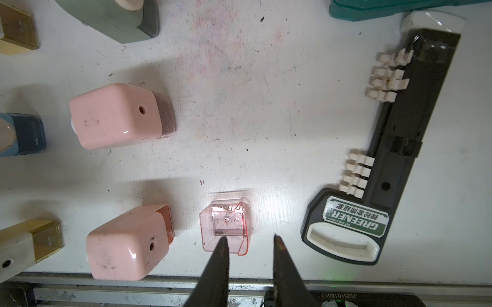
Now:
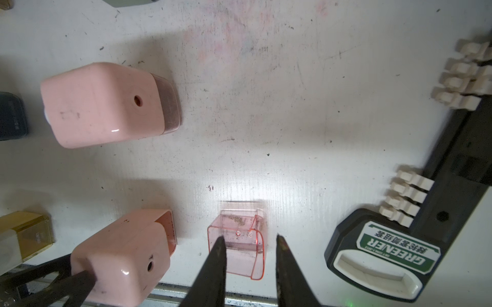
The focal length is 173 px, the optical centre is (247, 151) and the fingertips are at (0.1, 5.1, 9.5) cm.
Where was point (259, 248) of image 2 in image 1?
[245, 231]
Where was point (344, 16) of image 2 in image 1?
[295, 41]
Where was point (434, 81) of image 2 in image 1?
[365, 83]
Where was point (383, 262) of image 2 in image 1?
[346, 230]
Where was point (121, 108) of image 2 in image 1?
[130, 115]
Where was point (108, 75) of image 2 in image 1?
[120, 91]
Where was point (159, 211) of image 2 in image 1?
[159, 205]
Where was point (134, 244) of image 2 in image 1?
[138, 226]
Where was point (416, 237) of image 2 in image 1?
[368, 206]
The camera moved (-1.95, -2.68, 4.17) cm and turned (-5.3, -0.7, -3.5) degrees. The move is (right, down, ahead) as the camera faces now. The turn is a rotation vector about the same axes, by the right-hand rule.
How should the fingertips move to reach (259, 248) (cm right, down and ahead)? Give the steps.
In image 1: (245, 231)
Lens distortion: small
With the camera's turn undone = (245, 231) rotated by (5.3, 0.7, 3.5) degrees = (243, 212)
Disparity in y = 212 - 248 = -36 px
Pixels from centre = 212 - 151 = 61 px
Depth = (focal length · move down - pixels from centre · move ahead) / disparity = (173 · (-2.68) - 61 · 4.17) / (-36) = (-463.64 - 254.37) / (-36) = -718.01 / (-36) = 19.9 cm
Right of the camera ≈ 1.3 cm
Down from the camera ≈ 10.4 cm
Offset = (right, down, depth) - fingertips = (1.3, 10.4, 19.9) - (0.1, 5.1, 9.5) = (1.2, 5.3, 10.4) cm
Would the fingertips close on that exact spot? no
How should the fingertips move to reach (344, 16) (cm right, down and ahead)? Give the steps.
In image 1: (295, 41)
Lens distortion: small
With the camera's turn undone = (295, 41) rotated by (5.3, 0.7, 3.5) degrees = (308, 20)
Disparity in x = 308 - 344 = -36 px
Pixels from centre = 308 - 247 = 61 px
Depth = (focal length · move right - pixels from centre · move ahead) / disparity = (173 · (-1.95) - 61 · 4.17) / (-36) = (-337.35 - 254.37) / (-36) = -591.72 / (-36) = 16.4 cm
Right of the camera ≈ 9.2 cm
Down from the camera ≈ -12.0 cm
Offset = (right, down, depth) - fingertips = (9.2, -12.0, 16.4) - (0.1, 5.1, 9.5) = (9.1, -17.1, 6.9) cm
Would the fingertips close on that exact spot? no
